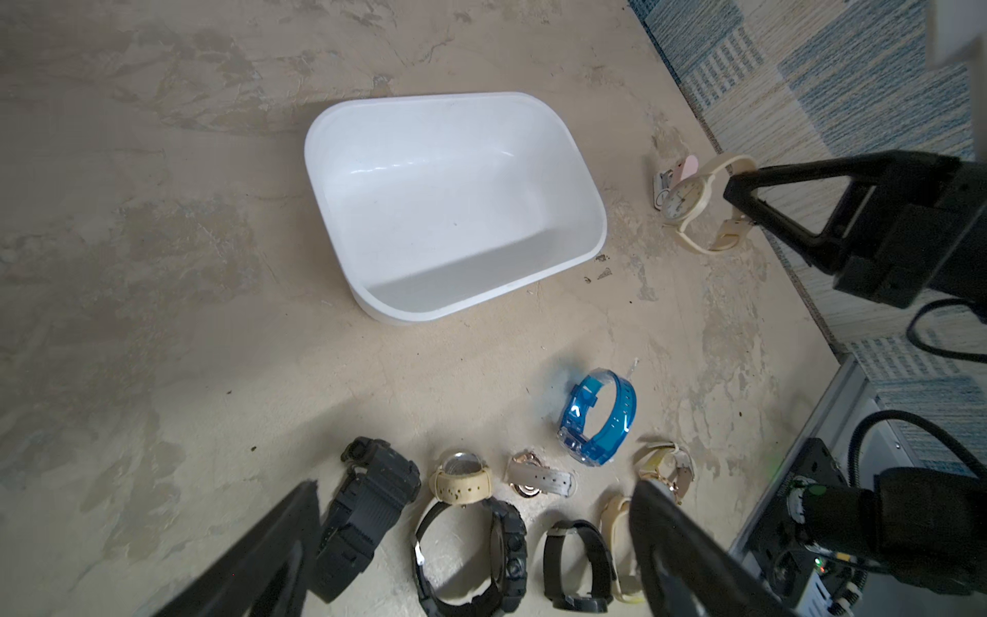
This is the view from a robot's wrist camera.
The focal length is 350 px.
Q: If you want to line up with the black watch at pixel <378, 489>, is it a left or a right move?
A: left
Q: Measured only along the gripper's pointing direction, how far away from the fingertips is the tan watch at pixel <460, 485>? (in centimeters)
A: 8.3 cm
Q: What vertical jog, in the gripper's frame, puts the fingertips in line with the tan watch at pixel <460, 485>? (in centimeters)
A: 10.9 cm down
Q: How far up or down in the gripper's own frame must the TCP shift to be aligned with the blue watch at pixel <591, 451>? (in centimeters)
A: 13.3 cm down
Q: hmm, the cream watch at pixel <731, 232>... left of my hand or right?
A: right
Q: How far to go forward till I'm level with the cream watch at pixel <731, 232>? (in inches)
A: 7.4 in
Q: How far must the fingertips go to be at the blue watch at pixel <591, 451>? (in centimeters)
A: 20.6 cm
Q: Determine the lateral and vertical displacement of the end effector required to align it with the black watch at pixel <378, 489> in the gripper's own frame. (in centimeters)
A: 5.3 cm to the left / 8.3 cm down
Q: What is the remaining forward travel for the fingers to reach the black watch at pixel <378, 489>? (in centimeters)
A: 6.1 cm
